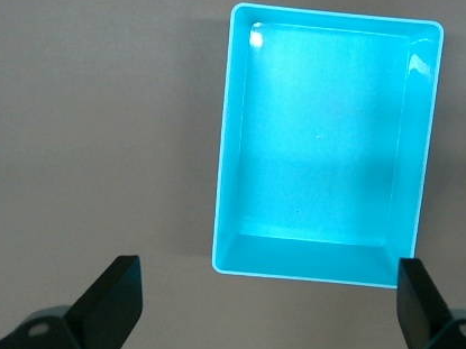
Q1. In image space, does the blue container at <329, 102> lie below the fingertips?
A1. No.

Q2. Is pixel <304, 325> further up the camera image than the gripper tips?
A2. No.

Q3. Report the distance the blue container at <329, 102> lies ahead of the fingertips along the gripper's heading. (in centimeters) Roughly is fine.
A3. Roughly 44 centimeters.

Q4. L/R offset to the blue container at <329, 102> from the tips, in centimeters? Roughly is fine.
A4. 5 centimeters to the right or so.

